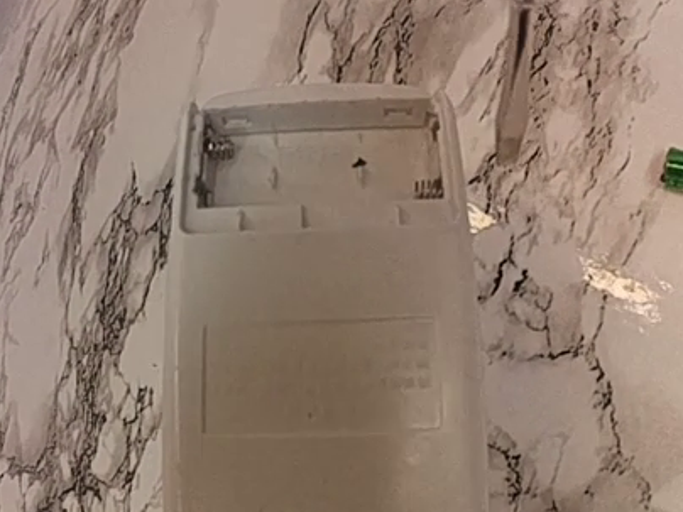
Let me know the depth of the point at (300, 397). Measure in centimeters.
The camera is 8.7 cm from the point at (300, 397).
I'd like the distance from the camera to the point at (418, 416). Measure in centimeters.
Looks like 8.6 cm.
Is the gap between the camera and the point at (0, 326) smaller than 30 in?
Yes
